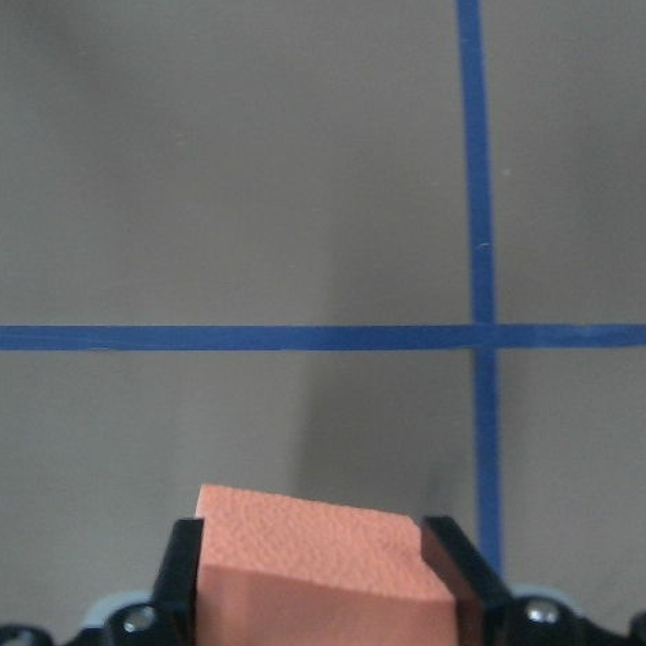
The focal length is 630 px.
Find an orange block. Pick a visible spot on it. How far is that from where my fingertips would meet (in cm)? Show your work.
Where the fingertips would meet: at (315, 554), depth ~ 16.0 cm
Orange block: at (296, 574), depth ~ 13.4 cm
Forward = object depth - fingertip depth = 13.4 - 16.0 = -2.6 cm
Right of the fingertips ~ -0.6 cm
Down from the fingertips ~ -0.5 cm
Total distance = sqrt(forward**2 + right**2 + down**2) = sqrt((-2.6)**2 + (-0.6)**2 + (-0.5)**2) = 2.7 cm
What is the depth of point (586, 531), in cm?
25.6
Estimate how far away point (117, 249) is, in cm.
25.9
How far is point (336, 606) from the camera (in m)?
0.132
